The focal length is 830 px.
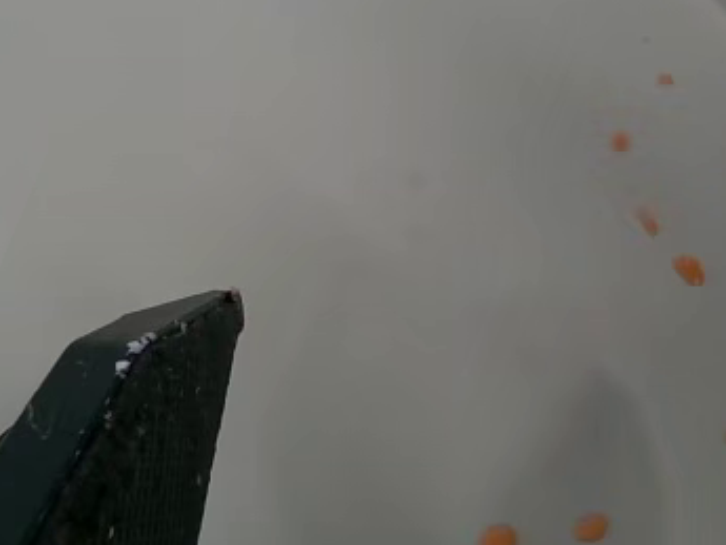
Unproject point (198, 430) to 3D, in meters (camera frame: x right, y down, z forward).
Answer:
(-0.017, 0.017, 0.091)

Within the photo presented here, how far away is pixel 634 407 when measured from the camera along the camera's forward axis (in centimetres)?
12.8

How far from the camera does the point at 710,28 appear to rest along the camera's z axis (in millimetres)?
163

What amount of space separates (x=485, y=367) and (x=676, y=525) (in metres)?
0.037

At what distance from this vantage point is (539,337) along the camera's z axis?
0.133 meters

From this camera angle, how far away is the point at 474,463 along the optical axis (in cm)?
12.3

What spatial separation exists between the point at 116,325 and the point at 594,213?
0.295 ft

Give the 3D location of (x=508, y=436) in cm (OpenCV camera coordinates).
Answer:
(2.2, 2.5, 12.5)

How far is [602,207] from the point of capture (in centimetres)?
14.6

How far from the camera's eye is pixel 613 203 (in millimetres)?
147

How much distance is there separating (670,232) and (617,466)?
1.79 inches

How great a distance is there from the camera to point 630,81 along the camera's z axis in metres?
0.158

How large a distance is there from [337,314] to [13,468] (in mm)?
71

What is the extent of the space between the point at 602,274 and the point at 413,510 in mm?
52

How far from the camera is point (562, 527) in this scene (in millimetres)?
119

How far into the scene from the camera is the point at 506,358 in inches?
5.17

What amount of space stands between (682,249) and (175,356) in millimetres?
97

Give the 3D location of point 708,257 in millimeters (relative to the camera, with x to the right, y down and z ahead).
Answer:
(62, -3, 142)
